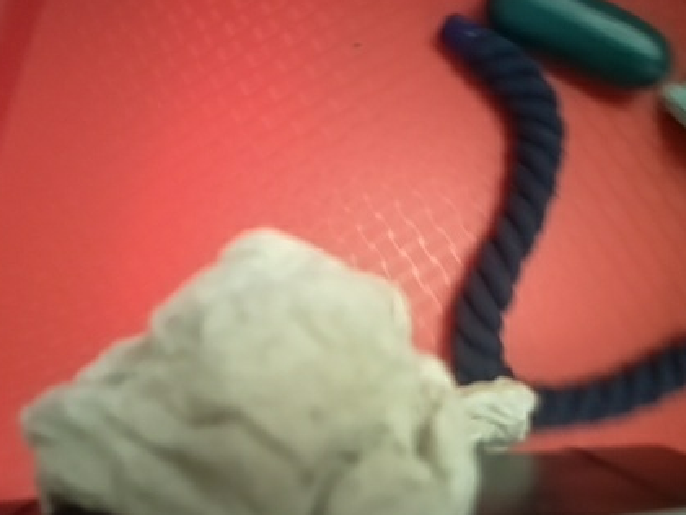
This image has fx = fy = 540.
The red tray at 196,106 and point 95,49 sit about 47 mm from each other.
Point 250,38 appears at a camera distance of 213 mm.
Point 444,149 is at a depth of 211 mm.
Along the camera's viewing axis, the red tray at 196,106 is 209 mm out.
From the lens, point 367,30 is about 215 mm away.
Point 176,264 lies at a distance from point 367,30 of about 117 mm.
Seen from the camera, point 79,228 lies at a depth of 201 mm.
